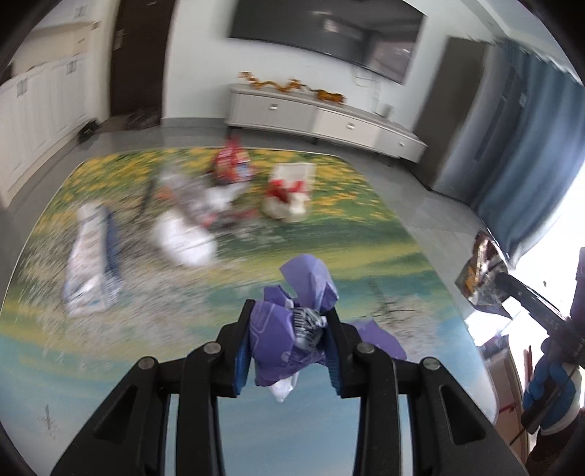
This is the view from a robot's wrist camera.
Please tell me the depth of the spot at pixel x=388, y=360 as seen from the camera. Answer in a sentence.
From where the picture was taken, the spot at pixel x=388, y=360 is about 0.066 metres away.
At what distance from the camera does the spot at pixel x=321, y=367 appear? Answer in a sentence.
The distance from the camera to the spot at pixel x=321, y=367 is 0.165 metres.
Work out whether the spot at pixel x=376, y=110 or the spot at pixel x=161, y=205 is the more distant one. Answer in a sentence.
Depth comparison of the spot at pixel x=376, y=110 and the spot at pixel x=161, y=205: the farther is the spot at pixel x=376, y=110.
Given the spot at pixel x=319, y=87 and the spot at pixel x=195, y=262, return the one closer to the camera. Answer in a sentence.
Of the spot at pixel x=319, y=87 and the spot at pixel x=195, y=262, the camera is closer to the spot at pixel x=195, y=262.
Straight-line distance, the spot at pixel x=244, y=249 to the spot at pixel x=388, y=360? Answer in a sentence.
A straight line from the spot at pixel x=244, y=249 to the spot at pixel x=388, y=360 would be 0.191 metres long.
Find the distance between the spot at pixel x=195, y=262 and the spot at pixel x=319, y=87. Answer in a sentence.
The direct distance between the spot at pixel x=195, y=262 and the spot at pixel x=319, y=87 works out to 1.921 metres.
